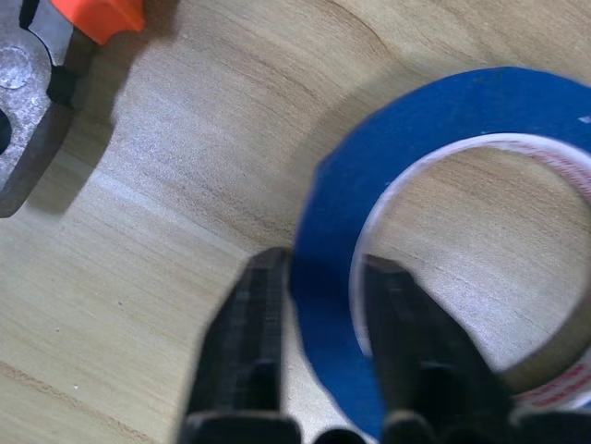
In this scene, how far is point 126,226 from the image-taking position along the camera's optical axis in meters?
0.118

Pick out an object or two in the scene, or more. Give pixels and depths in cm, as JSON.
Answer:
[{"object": "blue tape", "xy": [434, 129], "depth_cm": 9.6}]

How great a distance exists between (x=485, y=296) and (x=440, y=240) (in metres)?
0.025

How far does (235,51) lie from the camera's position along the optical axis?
0.363 feet

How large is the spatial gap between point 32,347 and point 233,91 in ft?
0.359

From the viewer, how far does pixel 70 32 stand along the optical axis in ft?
0.304

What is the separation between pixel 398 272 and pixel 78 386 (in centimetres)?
11.5

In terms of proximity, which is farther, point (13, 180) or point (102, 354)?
point (102, 354)

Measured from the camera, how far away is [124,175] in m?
0.116

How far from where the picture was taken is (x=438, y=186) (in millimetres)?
115

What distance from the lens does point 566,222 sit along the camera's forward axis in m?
0.118

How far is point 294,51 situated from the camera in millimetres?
111

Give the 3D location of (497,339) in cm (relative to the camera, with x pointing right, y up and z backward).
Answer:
(6.9, -3.9, -12.0)

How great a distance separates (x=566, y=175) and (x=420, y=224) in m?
0.046

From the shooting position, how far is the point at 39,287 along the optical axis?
120mm

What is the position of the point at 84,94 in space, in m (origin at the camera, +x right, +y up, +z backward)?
(-0.063, 0.039, -0.111)
